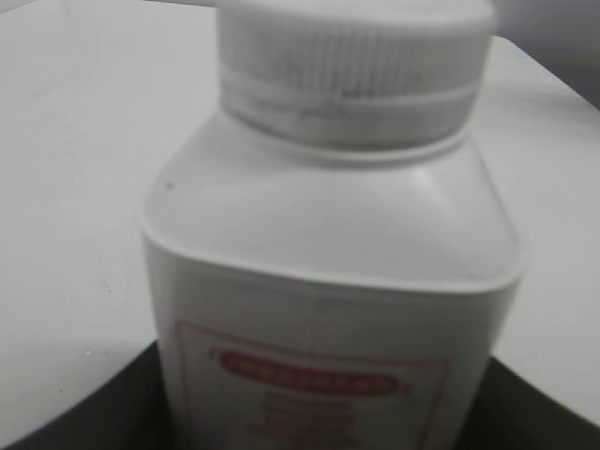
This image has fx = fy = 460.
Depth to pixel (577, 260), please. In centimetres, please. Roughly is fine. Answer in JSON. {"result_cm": 21}
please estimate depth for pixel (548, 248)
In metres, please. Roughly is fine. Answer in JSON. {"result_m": 0.22}
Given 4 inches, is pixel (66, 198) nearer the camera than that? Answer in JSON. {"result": false}
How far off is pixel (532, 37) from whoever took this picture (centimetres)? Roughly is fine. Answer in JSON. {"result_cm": 63}
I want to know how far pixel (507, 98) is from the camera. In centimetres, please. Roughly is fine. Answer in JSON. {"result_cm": 39}
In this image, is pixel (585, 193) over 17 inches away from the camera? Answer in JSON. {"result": false}
